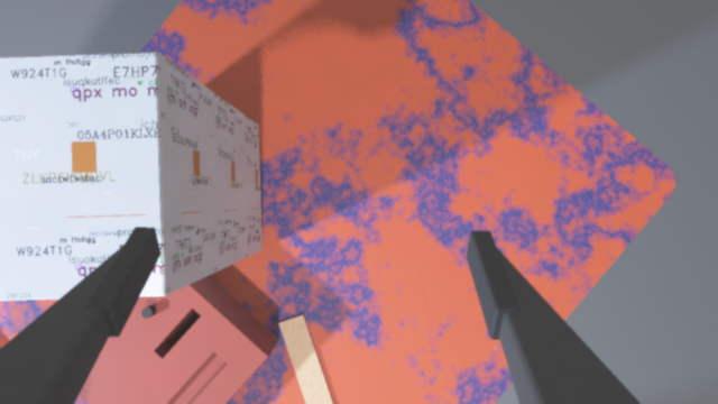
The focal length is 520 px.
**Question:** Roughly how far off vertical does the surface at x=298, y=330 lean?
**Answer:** Roughly 90°

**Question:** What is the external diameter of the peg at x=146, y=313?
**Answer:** Roughly 0.3 inches

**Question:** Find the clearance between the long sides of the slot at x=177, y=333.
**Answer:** Roughly 0.3 inches

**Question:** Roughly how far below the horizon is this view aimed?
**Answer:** Roughly 89°

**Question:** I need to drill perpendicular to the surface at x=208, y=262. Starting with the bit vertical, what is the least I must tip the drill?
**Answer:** Roughly 90°

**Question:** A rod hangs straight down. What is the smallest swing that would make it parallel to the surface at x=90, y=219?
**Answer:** Roughly 90°

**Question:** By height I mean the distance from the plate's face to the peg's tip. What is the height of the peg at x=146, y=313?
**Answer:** Roughly 0.3 inches

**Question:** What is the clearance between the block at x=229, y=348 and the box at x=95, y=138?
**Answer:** Roughly 0.2 inches

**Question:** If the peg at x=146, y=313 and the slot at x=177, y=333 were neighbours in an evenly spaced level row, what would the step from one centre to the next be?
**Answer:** Roughly 0.9 inches

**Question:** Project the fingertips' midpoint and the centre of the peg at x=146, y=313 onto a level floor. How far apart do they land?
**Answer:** Roughly 5.8 inches

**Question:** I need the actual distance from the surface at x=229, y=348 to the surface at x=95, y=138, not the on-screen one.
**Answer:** Roughly 7.8 inches

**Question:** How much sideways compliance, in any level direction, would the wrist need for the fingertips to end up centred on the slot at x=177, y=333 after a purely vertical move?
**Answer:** Roughly 5.5 inches

